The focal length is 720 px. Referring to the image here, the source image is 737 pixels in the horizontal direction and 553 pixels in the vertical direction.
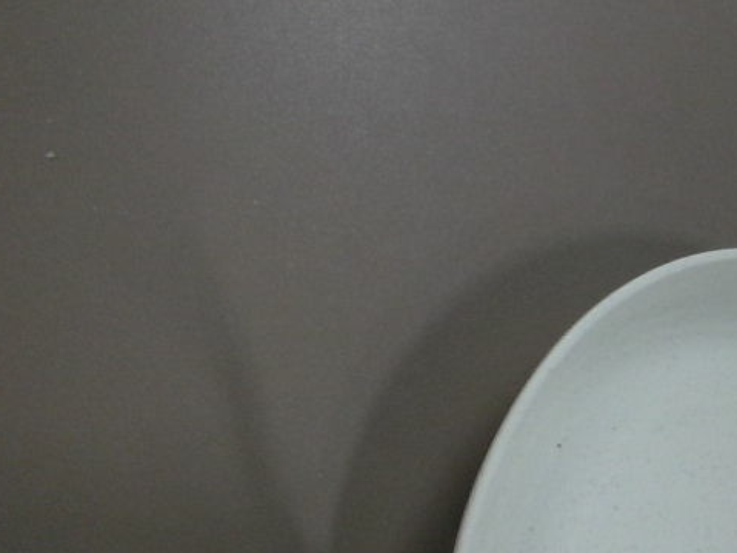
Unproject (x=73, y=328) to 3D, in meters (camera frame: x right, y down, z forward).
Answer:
(-0.068, 0.012, 0.168)

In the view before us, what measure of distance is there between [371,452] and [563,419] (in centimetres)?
5.2

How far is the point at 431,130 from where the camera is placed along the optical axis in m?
0.205

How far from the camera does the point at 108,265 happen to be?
17.3cm

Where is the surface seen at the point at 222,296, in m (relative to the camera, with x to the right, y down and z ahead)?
(-0.036, 0.005, 0.179)

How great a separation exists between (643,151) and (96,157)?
161mm

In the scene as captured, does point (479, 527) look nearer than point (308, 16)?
Yes

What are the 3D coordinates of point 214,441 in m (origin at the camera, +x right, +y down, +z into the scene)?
(-0.036, 0.039, 0.171)

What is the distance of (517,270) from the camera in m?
0.203

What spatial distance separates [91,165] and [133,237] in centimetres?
2.0

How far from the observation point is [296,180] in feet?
0.625

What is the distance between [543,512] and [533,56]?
134mm

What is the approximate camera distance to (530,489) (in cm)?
18.1

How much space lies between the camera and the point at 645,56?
0.233 meters

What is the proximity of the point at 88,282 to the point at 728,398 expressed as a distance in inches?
7.01

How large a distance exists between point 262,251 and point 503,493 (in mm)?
86

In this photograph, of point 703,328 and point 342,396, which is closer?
point 342,396

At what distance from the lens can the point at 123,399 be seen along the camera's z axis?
168 mm

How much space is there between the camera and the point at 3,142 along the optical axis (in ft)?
0.567

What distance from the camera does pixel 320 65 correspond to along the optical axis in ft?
0.655
